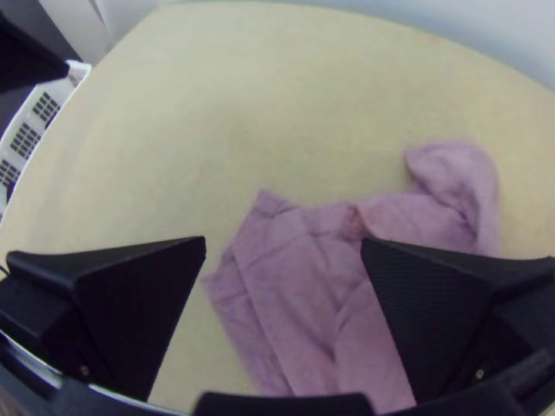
[request] Is the spot at column 295, row 107 more distant from the camera than 0.11 m? (yes/no)
[reply] yes
[request] What's the length of the vector from the t-shirt at column 301, row 285 to the spot at column 295, row 107? Use metres.
[reply] 0.175
[request] Distance of the spot at column 335, row 376 from the lens? Use metres.
[reply] 0.171
[request] nearer the camera? the spot at column 408, row 343 or the spot at column 321, row 217
[reply] spot at column 408, row 343
